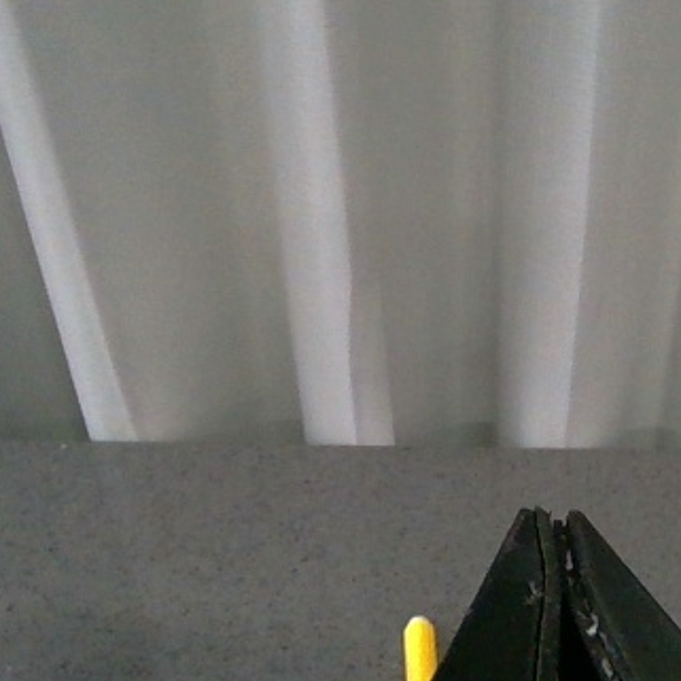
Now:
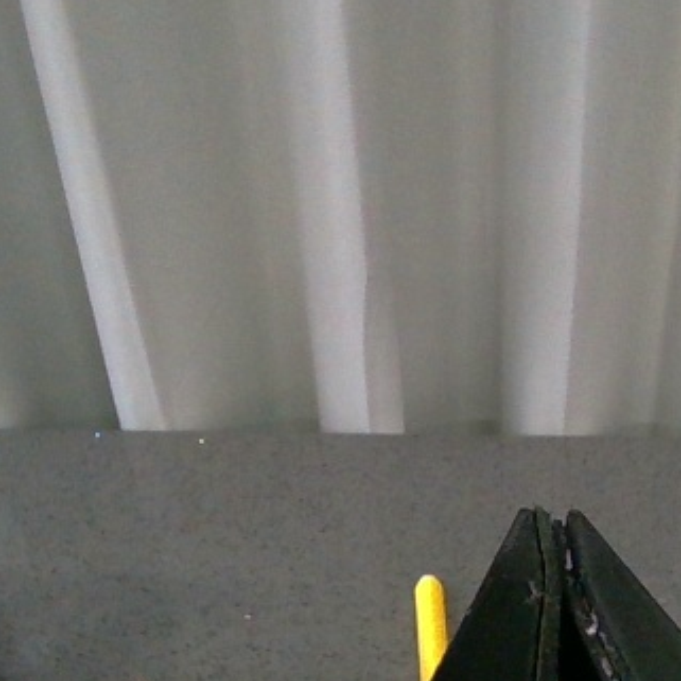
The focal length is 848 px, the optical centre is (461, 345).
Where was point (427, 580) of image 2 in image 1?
[417, 621]
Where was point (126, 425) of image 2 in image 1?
[94, 435]
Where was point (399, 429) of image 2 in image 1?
[389, 441]
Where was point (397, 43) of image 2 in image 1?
[385, 24]
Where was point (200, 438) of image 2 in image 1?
[174, 449]
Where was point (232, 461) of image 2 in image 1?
[207, 478]
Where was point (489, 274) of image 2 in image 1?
[485, 276]
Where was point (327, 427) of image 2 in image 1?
[311, 438]
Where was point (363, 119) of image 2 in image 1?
[348, 110]
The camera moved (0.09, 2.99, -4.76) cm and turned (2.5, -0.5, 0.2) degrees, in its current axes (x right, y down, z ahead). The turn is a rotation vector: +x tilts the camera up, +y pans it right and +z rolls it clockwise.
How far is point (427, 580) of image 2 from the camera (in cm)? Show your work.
In image 1: (417, 621)
Lens distortion: small
With the camera's turn undone = (417, 621) rotated by (-2.5, 0.5, -0.2) degrees = (425, 663)
Shift in y = 663 - 580 = 83 px
Pixels from centre = 663 - 345 = 318 px
Depth = (focal length * move down - pixels from centre * move ahead) / shift = (848 * 2.99 - 318 * (-4.76)) / 83 = (2535.52 - (-1513.68)) / 83 = 4049.2 / 83 = 48.8 cm
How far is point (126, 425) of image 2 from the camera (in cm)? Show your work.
In image 1: (94, 435)
Lens distortion: small
With the camera's turn undone = (94, 435) rotated by (-2.5, 0.5, -0.2) degrees = (101, 473)
Shift in y = 473 - 425 = 48 px
Pixels from centre = 473 - 345 = 128 px
Depth = (focal length * move down - pixels from centre * move ahead) / shift = (848 * 2.99 - 128 * (-4.76)) / 48 = (2535.52 - (-609.28)) / 48 = 3144.8 / 48 = 65.5 cm
